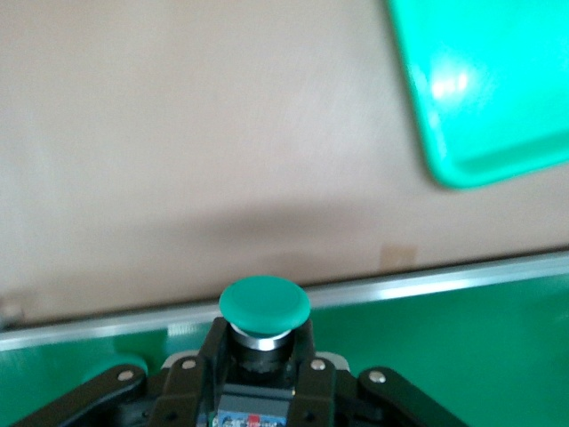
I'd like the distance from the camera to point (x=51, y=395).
330 mm
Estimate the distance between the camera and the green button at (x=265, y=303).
144 mm
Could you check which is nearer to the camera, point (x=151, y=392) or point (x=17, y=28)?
Point (x=151, y=392)
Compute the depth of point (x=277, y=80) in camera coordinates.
275 mm
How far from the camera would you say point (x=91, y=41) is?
282 mm
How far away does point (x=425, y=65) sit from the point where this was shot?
263 mm
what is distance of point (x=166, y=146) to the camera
290 mm
